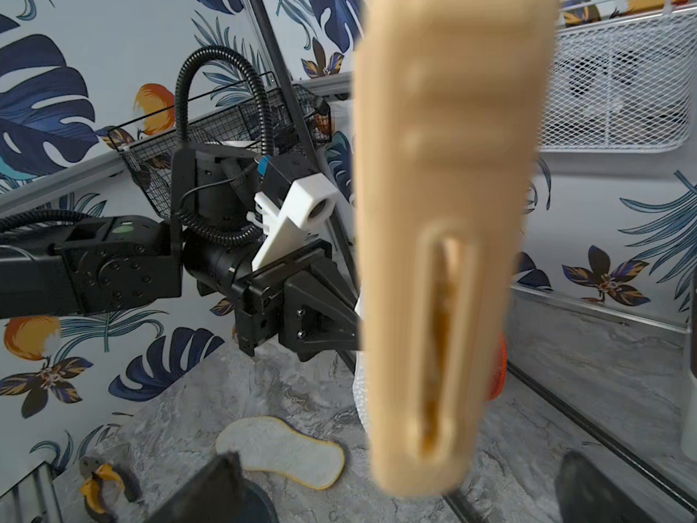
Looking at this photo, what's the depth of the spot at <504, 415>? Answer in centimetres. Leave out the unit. 48.0
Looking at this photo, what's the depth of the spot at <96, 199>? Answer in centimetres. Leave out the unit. 70.5
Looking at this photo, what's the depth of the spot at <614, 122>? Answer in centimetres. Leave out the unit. 33.3
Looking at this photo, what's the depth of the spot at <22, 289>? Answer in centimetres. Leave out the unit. 32.5
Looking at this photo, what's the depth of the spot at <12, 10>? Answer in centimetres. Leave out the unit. 60.2
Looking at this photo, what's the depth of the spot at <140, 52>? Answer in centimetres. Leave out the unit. 70.6
